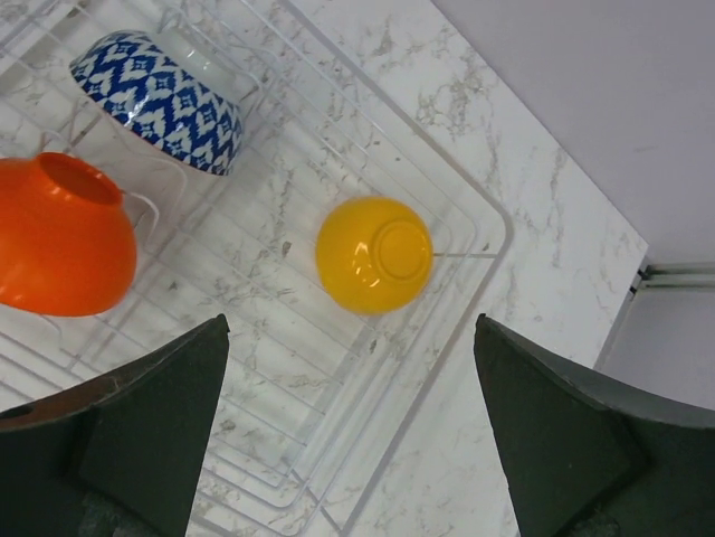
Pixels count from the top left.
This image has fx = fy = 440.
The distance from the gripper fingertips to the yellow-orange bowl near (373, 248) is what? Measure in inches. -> 8.1
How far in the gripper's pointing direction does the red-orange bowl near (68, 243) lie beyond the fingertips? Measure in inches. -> 3.2
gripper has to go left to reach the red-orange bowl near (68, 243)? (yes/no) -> Yes
